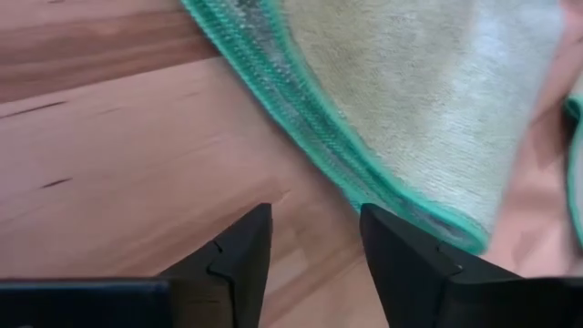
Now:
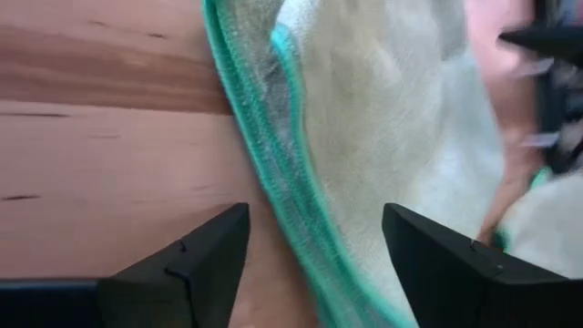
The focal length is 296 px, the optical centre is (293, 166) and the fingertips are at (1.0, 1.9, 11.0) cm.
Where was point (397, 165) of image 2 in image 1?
[417, 57]
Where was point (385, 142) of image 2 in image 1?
[398, 33]
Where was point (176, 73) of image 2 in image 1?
[149, 29]
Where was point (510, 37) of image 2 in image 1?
out of view
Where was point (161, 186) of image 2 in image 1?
[175, 143]
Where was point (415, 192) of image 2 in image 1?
[446, 82]
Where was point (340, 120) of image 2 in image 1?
[336, 23]
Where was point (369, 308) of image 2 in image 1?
[416, 210]
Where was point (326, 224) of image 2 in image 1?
[348, 140]
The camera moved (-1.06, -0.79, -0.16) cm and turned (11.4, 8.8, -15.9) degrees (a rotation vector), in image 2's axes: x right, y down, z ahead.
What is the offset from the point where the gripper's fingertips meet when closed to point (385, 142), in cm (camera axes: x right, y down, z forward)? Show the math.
In image 1: (398, 33)
Lens distortion: small
Corrected for the turn = (398, 33) rotated by (-11.4, -8.8, 15.9) degrees = (366, 126)
Disparity in x = 366 − 385 = -19 px
Pixels from centre = 366 − 293 = 73 px
Depth = (focal length × move right − pixels from centre × move ahead) / disparity = (296 × (-1.06) − 73 × (-0.16)) / (-19) = (-313.76 − (-11.68)) / (-19) = -302.08 / (-19) = 15.9 cm
Right of the camera = (x − centre x) × depth / focal length = (385 − 293) × 15.9 / 296 = 4.9 cm
Down from the camera = (y − centre y) × depth / focal length = (142 − 166) × 15.9 / 296 = -1.3 cm
Offset = (right, down, depth) − fingertips = (4.9, -1.3, 15.9) − (1.0, 1.9, 11.0) = (3.9, -3.2, 4.9) cm
Between the fingers? no
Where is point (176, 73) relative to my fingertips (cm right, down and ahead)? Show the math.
In image 1: (149, 29)
Lens distortion: small
Corrected for the turn = (149, 29) rotated by (-11.4, -8.8, 15.9) degrees = (140, 48)
Disparity in x = 140 − 176 = -36 px
Pixels from centre = 140 − 293 = -153 px
Depth = (focal length × move right − pixels from centre × move ahead) / disparity = (296 × (-1.06) − (-153) × (-0.16)) / (-36) = (-313.76 − 24.48) / (-36) = -338.24 / (-36) = 9.4 cm
Right of the camera = (x − centre x) × depth / focal length = (176 − 293) × 9.4 / 296 = -3.7 cm
Down from the camera = (y − centre y) × depth / focal length = (73 − 166) × 9.4 / 296 = -3.0 cm
Offset = (right, down, depth) − fingertips = (-3.7, -3.0, 9.4) − (1.0, 1.9, 11.0) = (-4.7, -4.9, -1.6) cm
Between the fingers? no
